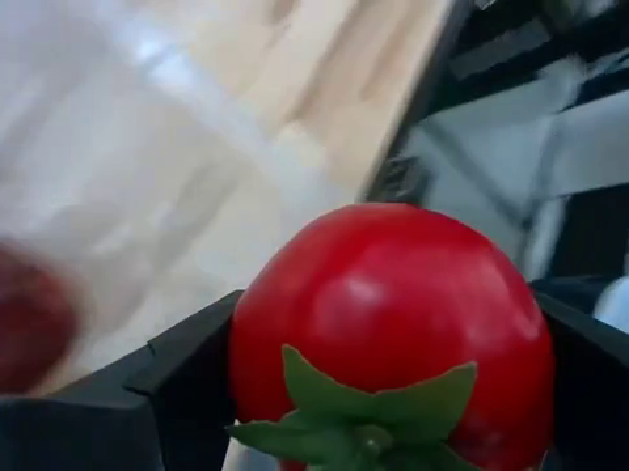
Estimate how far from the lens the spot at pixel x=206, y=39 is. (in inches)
around 12 in

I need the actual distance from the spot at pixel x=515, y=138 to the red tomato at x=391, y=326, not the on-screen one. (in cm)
around 237 cm

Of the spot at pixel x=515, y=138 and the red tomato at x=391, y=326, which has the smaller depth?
the red tomato at x=391, y=326

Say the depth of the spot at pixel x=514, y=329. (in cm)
around 7 cm

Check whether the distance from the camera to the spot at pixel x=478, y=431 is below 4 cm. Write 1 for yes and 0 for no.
0

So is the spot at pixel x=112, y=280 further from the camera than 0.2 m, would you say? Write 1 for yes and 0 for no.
1

